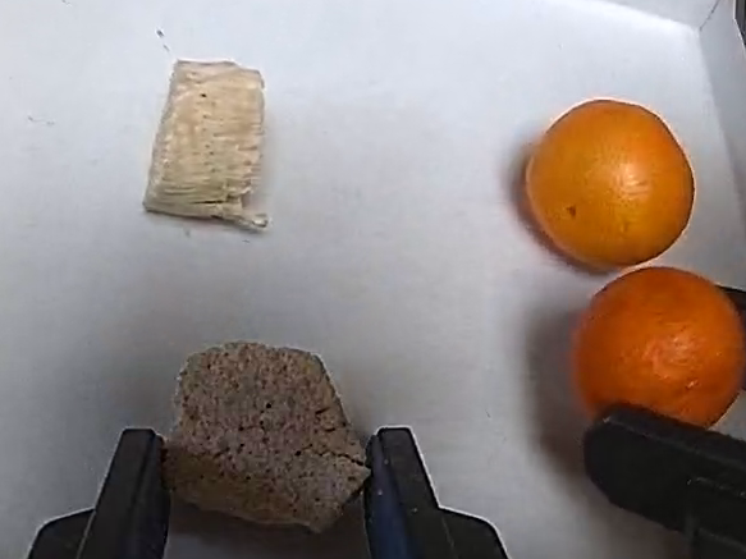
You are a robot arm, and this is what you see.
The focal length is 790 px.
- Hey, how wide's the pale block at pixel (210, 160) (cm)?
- approximately 2.1 centimeters
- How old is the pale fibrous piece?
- Can't tell from the photo.
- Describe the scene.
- Two round orange fruits sit at the right of a white surface, with a pale, fibrous rectangular piece at the upper left. Near the bottom, a brownish-grey, crumbly-looking chunk sits between two dark gripper fingers. Another dark gripper-like part reaches in at the lower right.
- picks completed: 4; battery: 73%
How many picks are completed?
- 4 picks are completed.
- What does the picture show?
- It shows dark gripper fingers around a rough brownish chunk on a white surface, with a pale fibrous piece and two orange fruits nearby.
